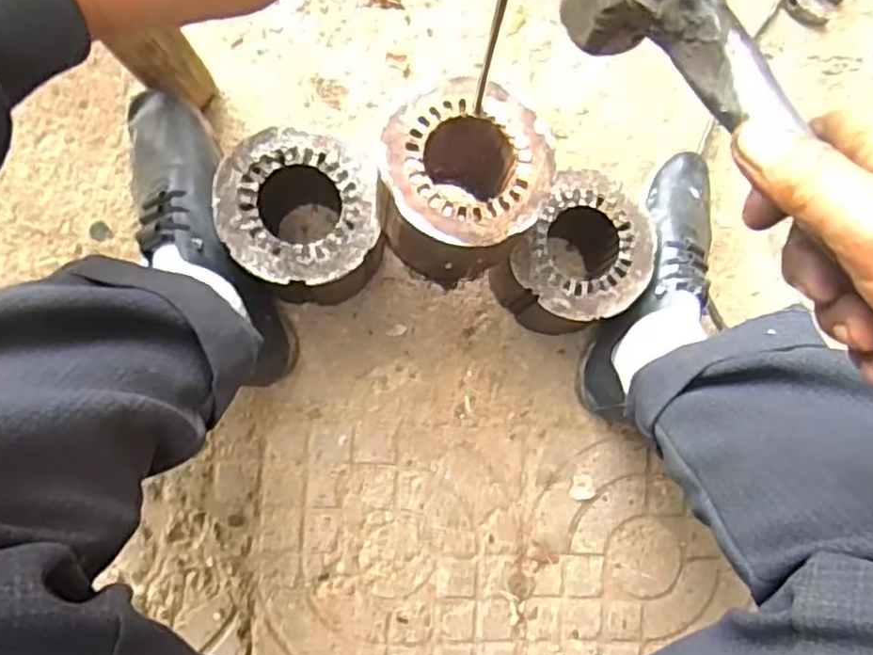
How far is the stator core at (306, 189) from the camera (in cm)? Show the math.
Endpoints: (296, 128), (296, 303)
True size ≈ 15.4 cm
Apparent size = 303 − 128 = 175 px
Focal length ≈ 700 px
Depth = focal length × true size ÷ apparent size = 700 × 15.4 ÷ 175 = 61.6 cm
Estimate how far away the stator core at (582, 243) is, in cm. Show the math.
Endpoints: (621, 187), (523, 327)
True size ≈ 16.1 cm
Apparent size = √((621 − 523)² + (327 − 187)²) = 171 px
Depth = focal length × true size ÷ apparent size = 700 × 16.1 ÷ 171 = 65.9 cm
